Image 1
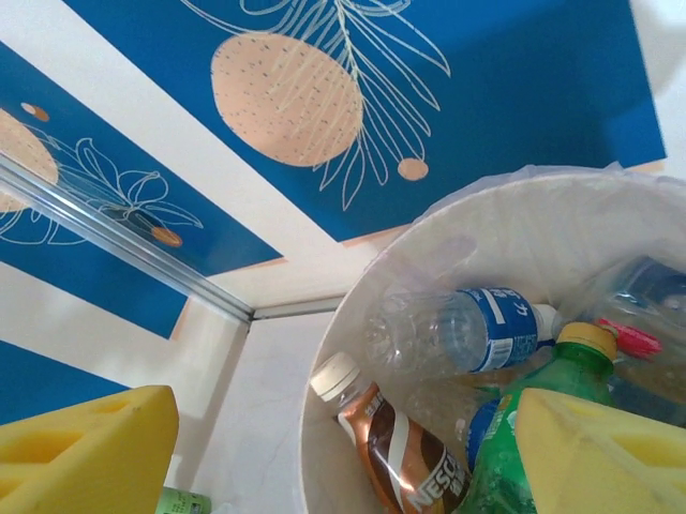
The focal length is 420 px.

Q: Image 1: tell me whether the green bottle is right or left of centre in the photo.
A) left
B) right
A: B
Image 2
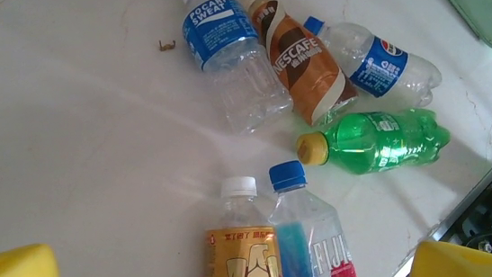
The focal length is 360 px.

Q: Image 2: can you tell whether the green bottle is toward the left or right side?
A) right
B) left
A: A
